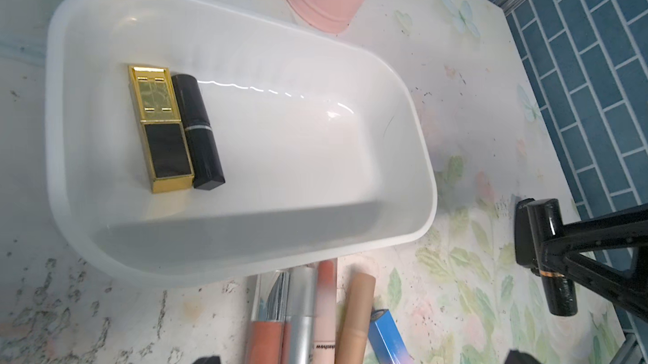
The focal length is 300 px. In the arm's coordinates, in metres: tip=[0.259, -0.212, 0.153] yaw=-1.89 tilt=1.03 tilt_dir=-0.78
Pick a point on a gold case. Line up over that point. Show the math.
Gold case: at (157, 128)
Spot straight below the gripper: (235, 344)
Gap right in the picture ≈ -0.073 m
Gap up in the picture ≈ 0.118 m
Picture right, in the arm's axes = (cos(yaw), sin(yaw)) = (cos(-1.89), sin(-1.89)) = (-0.314, -0.949)
Picture up, in the arm's axes = (-sin(yaw), cos(yaw)) = (0.949, -0.314)
Move = gap right × picture right + gap up × picture up = -0.073 × (-0.314, -0.949) + 0.118 × (0.949, -0.314) = (0.135, 0.032) m
Goal = tip + move = (0.259, -0.212) + (0.135, 0.032) = (0.394, -0.180) m
Distance to move = √(0.135² + 0.032²) = 0.139 m
Lined up to begin with (within 0.02 m)? 0.139 ≥ 0.02, so no
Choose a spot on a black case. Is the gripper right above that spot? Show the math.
Black case: at (198, 136)
Spot straight below the gripper: (235, 344)
Gap right in the picture ≈ -0.050 m
Gap up in the picture ≈ 0.120 m
Picture right, in the arm's axes = (cos(yaw), sin(yaw)) = (cos(-1.89), sin(-1.89)) = (-0.314, -0.949)
Picture up, in the arm's axes = (-sin(yaw), cos(yaw)) = (0.949, -0.314)
Move = gap right × picture right + gap up × picture up = -0.050 × (-0.314, -0.949) + 0.120 × (0.949, -0.314) = (0.130, 0.010) m
Goal = tip + move = (0.259, -0.212) + (0.130, 0.010) = (0.389, -0.202) m
Distance to move = √(0.130² + 0.010²) = 0.130 m
Lined up (within 0.02 m)? 0.130 ≥ 0.02, so no
